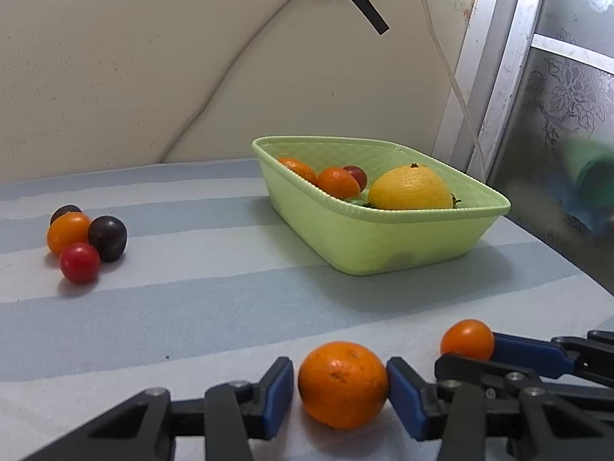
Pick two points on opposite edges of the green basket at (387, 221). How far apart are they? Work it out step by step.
Actual span ~ 17.9 cm
Opposite edges: (271, 201), (503, 216)
Apparent span = sqrt((503 - 271)**2 + (216 - 201)**2) = 232 px
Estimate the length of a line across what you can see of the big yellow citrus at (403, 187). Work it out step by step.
Actual span ~ 5.7 cm
Opposite edges: (370, 188), (447, 186)
Apparent span = sqrt((447 - 370)**2 + (188 - 186)**2) = 77 px
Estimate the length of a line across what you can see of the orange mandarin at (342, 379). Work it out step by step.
Actual span ~ 3.4 cm
Opposite edges: (342, 341), (342, 430)
Apparent span = 430 - 341 = 89 px
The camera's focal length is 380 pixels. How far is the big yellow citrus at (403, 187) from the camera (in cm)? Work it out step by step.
Depth = focal length * actual span / apparent span = 380 * 5.7 / 77 = 28.1 cm
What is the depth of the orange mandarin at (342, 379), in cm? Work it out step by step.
Depth = focal length * actual span / apparent span = 380 * 3.4 / 89 = 14.5 cm
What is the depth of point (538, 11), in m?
0.410
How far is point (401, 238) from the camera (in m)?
0.226
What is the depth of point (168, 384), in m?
0.148
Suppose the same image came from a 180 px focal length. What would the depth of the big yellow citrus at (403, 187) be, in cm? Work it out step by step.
Depth = focal length * actual span / apparent span = 180 * 5.7 / 77 = 13.3 cm
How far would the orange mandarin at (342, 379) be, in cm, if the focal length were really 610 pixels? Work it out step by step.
Depth = focal length * actual span / apparent span = 610 * 3.4 / 89 = 23.3 cm
